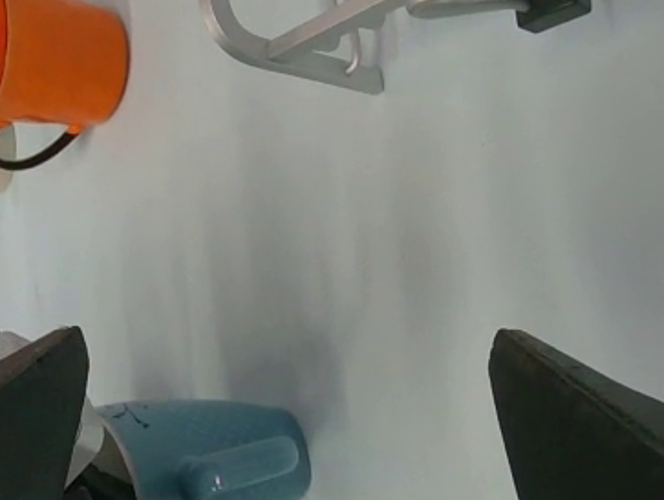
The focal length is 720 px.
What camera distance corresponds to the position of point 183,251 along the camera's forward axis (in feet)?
1.435

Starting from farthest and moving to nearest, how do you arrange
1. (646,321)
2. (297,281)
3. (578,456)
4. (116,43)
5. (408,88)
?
1. (116,43)
2. (297,281)
3. (408,88)
4. (646,321)
5. (578,456)

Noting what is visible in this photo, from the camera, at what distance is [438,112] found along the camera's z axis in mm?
308

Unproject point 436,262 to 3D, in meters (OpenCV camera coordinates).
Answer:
(0.044, 0.006, 0.309)

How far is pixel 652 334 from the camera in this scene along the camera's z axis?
247mm

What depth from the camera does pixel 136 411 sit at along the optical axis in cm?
31.2

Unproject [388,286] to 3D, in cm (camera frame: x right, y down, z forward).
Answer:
(2.5, 1.7, 32.7)

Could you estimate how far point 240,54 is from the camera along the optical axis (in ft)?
0.870

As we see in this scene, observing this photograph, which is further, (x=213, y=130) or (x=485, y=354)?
(x=213, y=130)

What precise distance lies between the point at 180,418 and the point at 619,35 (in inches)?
9.17

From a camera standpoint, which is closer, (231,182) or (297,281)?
(297,281)

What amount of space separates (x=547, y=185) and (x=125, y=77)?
31.5cm

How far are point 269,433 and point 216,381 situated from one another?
0.085 m

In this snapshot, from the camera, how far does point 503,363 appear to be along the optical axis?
142mm

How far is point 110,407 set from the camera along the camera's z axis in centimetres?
31.3

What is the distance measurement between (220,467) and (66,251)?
319mm

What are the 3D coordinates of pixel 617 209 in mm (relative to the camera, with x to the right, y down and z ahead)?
(100, -14, 256)

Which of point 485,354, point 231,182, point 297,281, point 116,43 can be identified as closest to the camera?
point 485,354

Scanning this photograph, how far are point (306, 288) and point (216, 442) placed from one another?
91 mm

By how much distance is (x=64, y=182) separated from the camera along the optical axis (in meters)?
0.545

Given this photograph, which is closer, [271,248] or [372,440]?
[372,440]

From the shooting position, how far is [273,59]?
274mm
